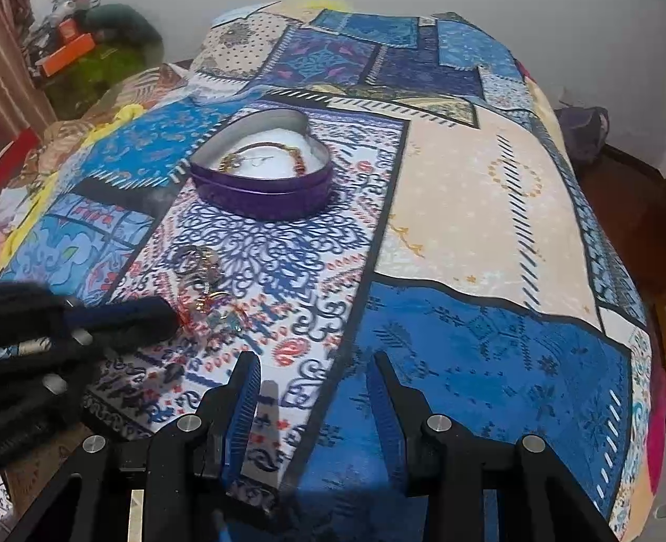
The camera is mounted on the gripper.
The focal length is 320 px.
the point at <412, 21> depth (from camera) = 61.8 cm
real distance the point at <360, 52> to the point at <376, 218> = 50.3 cm
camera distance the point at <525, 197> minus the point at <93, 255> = 3.3 cm
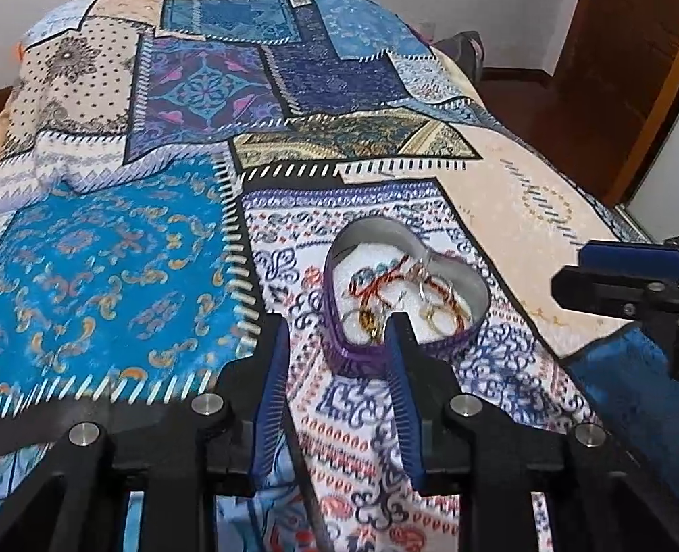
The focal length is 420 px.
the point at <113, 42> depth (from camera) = 47.4 cm
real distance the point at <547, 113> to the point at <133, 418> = 214.3 cm
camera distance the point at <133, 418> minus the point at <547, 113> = -158.9 cm
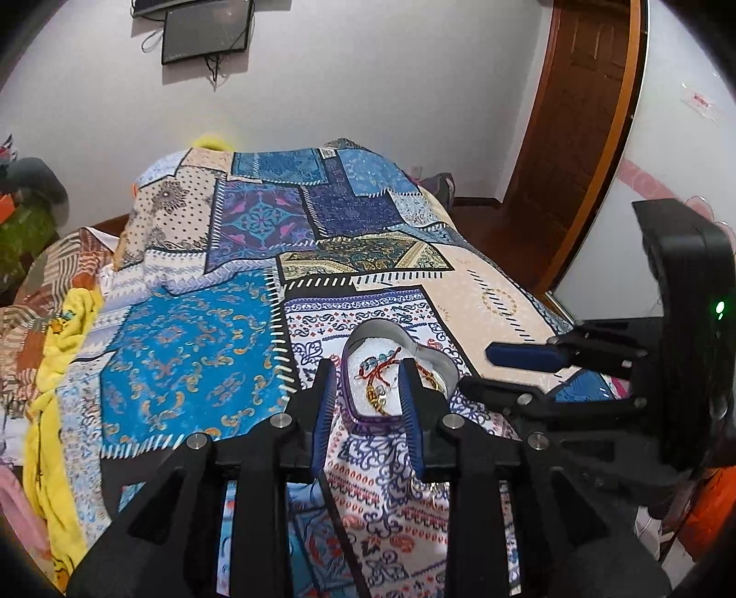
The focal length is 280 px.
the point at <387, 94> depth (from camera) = 123.7 cm
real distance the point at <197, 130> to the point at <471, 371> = 144.3 cm
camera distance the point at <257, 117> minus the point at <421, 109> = -28.1 cm
